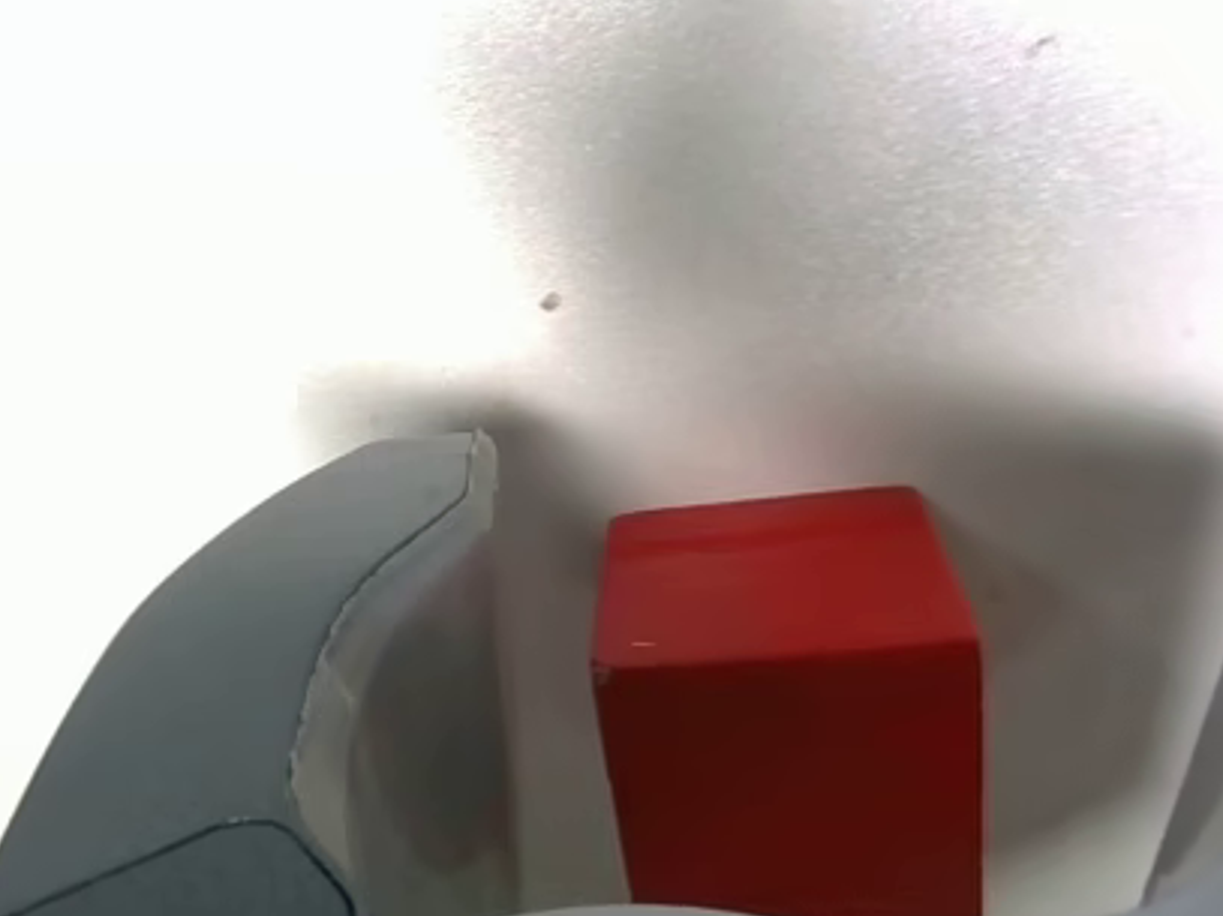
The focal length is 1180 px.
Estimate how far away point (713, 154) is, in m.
0.137
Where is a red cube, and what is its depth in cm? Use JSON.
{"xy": [785, 671], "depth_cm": 12.0}
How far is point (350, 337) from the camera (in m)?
0.154
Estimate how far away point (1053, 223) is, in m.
0.134
